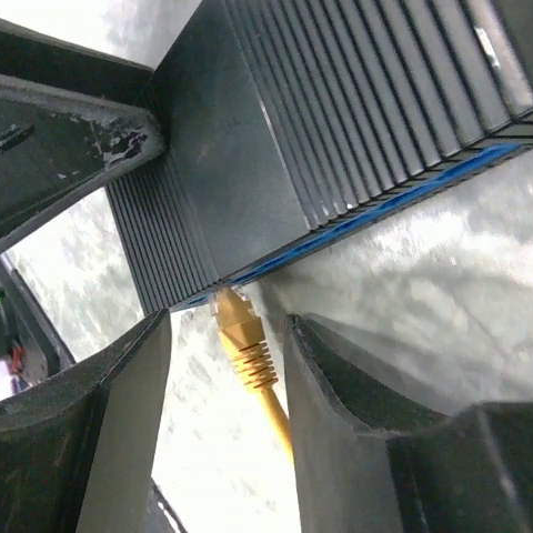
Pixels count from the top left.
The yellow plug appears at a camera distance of 14.3 cm.
